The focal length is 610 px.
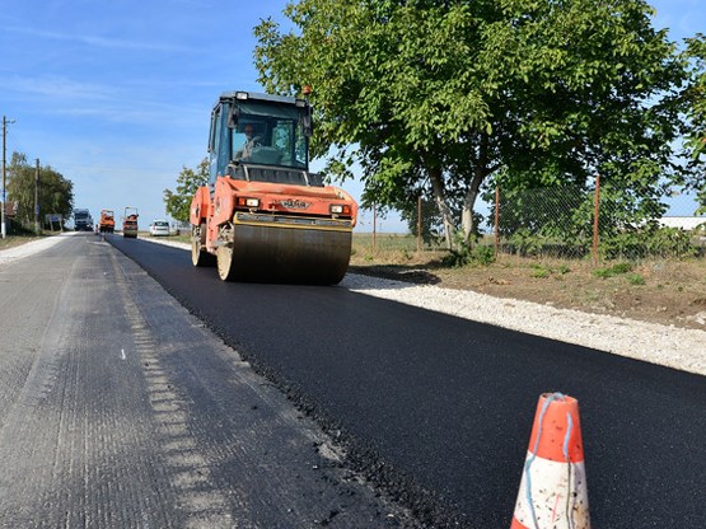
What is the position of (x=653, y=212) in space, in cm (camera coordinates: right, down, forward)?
(728, -125, 1448)

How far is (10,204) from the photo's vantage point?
72.4m

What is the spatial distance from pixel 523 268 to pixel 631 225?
2.90m

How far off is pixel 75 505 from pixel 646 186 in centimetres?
1495

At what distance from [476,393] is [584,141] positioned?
1481 centimetres

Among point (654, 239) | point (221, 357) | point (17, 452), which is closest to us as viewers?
point (17, 452)

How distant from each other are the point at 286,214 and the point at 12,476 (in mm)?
7937

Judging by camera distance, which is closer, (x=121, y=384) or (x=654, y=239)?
(x=121, y=384)

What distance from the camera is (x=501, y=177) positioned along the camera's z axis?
17157 mm

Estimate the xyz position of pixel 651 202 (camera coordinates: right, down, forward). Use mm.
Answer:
(7291, -1506, 14573)

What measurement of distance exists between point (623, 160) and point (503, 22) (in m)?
5.09

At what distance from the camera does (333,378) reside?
467 cm

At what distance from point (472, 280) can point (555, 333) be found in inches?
235

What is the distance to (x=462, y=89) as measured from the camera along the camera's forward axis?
49.7ft

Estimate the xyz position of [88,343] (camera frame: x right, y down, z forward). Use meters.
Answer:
(-2.47, 0.74, 5.92)

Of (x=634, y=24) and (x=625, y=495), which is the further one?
(x=634, y=24)

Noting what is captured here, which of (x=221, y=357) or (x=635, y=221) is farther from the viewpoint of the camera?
(x=635, y=221)

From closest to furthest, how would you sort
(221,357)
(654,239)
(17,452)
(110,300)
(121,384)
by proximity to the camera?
1. (17,452)
2. (121,384)
3. (221,357)
4. (110,300)
5. (654,239)

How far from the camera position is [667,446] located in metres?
3.35

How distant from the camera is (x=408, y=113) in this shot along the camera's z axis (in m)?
15.6

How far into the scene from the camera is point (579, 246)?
14.6 metres

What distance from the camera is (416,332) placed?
22.2ft

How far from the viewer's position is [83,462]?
310cm
